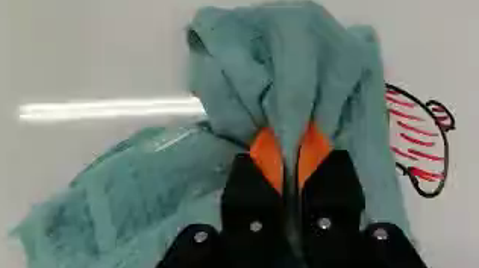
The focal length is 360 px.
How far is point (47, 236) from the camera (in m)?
0.189
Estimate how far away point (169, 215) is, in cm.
18.5
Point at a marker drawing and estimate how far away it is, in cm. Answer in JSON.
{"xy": [419, 140], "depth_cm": 21.1}
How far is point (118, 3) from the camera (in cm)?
23.4
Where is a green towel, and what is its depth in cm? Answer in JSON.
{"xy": [278, 65], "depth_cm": 19.3}
